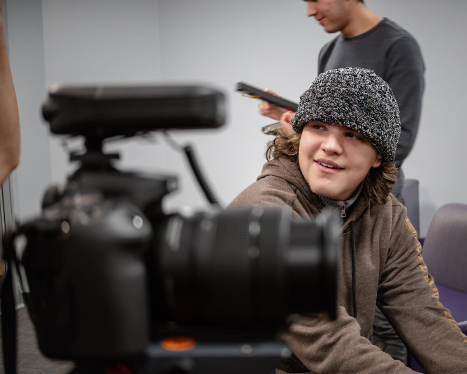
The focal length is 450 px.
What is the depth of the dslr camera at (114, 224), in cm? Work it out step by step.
Edges: (4, 236), (339, 236)
Actual size ≈ 33.9 cm
Apparent size = 339 - 4 = 335 px
Distance from the camera = focal length * actual size / apparent size = 450 * 33.9 / 335 = 45.5 cm
